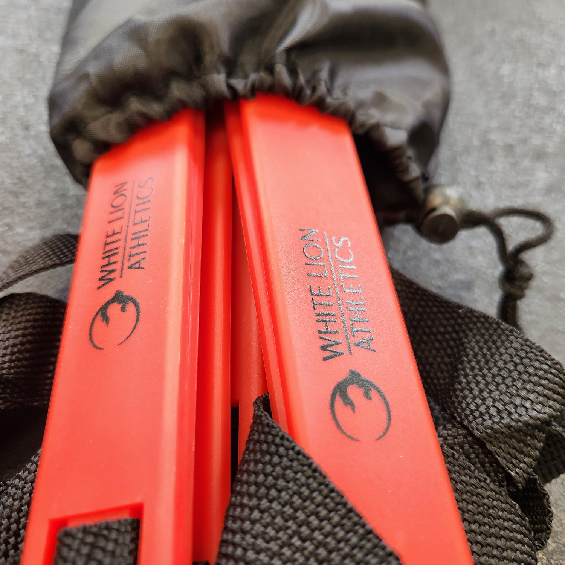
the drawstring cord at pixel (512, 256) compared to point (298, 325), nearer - Point (298, 325)
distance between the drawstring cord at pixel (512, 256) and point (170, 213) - 10.6 cm
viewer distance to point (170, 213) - 18.4 cm
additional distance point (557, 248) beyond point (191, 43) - 6.4 cm
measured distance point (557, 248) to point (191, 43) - 14.8 cm
